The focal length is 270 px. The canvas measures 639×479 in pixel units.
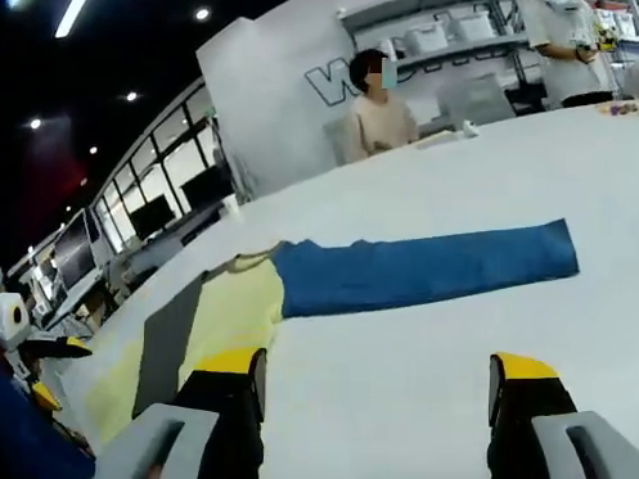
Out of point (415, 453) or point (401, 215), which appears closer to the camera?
point (415, 453)

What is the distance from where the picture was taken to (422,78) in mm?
2136

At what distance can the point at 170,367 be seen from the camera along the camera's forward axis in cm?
29.1

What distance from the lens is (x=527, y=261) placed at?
19.1 centimetres

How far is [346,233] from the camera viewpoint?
444 millimetres

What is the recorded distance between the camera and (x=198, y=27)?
225.5 centimetres

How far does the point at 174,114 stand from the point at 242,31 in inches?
77.19

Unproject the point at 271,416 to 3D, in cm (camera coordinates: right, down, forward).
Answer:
(-4.3, 13.7, 17.9)

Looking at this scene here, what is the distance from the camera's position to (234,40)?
2351mm

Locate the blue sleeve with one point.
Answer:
(427,269)

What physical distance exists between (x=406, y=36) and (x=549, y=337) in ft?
7.819

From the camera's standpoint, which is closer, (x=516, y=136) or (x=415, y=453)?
(x=415, y=453)

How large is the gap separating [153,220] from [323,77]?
8.061 ft

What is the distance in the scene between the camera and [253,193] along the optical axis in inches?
116.00

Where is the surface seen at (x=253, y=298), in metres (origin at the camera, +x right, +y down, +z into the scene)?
(-0.093, 0.082, 0.368)

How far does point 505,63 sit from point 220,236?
2.820 meters

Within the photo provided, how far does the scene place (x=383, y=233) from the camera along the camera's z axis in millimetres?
384

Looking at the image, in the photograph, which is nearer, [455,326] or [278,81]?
[455,326]
